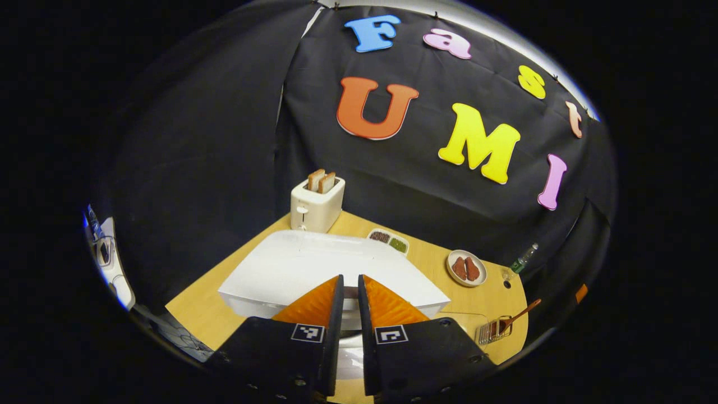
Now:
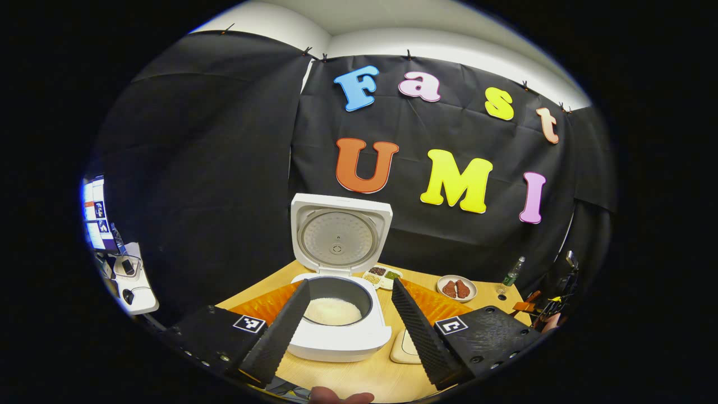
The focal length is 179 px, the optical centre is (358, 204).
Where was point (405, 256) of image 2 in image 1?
[413, 221]
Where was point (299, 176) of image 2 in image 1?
[290, 116]
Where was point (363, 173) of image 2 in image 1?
[372, 115]
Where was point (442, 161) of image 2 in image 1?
[468, 118]
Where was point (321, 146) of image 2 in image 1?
[322, 85]
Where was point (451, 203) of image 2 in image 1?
[472, 165]
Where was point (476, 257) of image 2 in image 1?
[486, 232]
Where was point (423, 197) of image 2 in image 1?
[441, 153]
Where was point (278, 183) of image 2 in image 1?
[265, 124]
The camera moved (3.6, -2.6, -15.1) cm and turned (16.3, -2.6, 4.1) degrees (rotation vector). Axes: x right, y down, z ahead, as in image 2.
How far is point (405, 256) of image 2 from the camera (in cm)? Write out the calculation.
Match in image 1: (413, 221)
Lens distortion: too large to triangulate
Estimated depth ≈ 81.9 cm
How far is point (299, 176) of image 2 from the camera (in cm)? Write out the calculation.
Match in image 1: (290, 116)
Lens distortion: too large to triangulate
Estimated depth ≈ 90.3 cm
